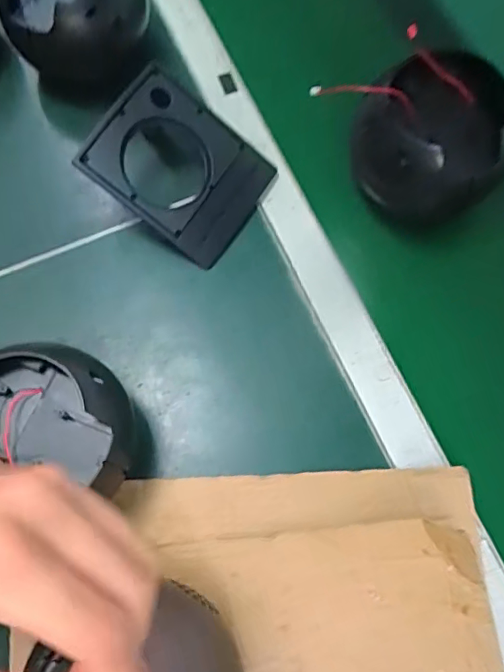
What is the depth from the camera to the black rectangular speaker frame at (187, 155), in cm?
46.2
